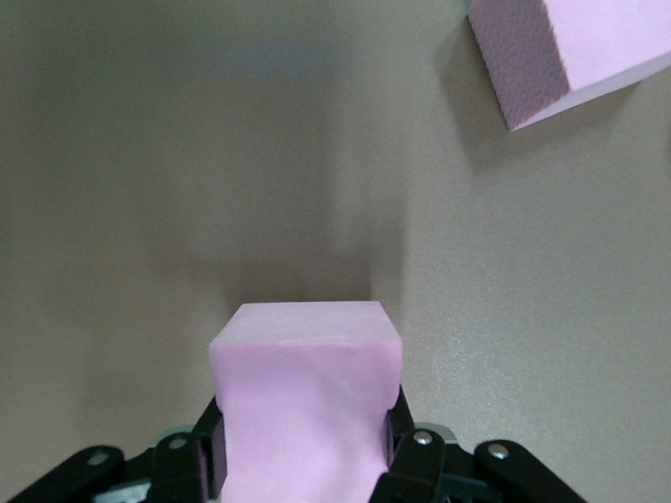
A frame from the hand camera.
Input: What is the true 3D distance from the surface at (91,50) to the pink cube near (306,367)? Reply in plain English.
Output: A string stretched from the surface at (91,50) to the pink cube near (306,367) would measure 19.4cm.
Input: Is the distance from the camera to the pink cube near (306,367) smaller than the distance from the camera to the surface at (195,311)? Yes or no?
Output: Yes.
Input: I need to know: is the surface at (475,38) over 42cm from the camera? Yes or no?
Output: No.
